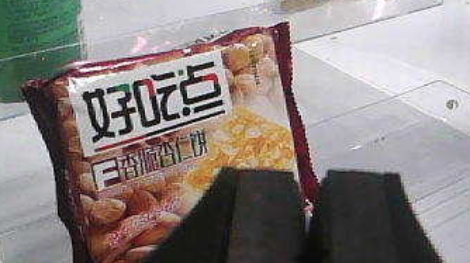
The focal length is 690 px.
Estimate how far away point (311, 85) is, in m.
0.620
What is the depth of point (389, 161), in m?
0.499
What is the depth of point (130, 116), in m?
0.331
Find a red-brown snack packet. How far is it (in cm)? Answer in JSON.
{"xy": [138, 130], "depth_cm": 33.3}
